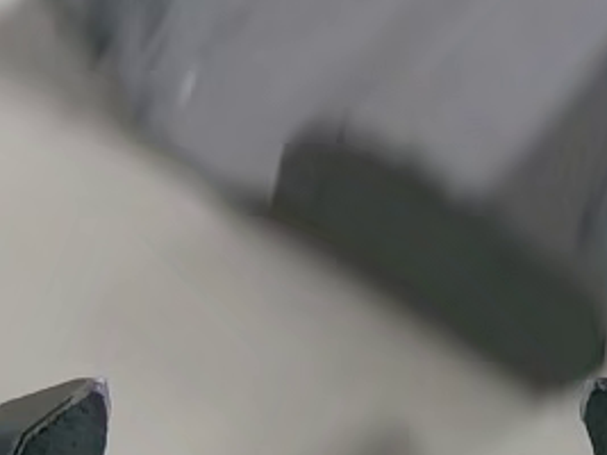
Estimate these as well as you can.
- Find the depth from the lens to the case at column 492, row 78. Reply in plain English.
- It's roughly 17.1 cm from the lens.
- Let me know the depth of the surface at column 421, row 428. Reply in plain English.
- I'd estimate 12.3 cm.
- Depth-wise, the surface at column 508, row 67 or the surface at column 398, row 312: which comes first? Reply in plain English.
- The surface at column 398, row 312.
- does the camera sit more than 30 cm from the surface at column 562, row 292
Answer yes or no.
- no
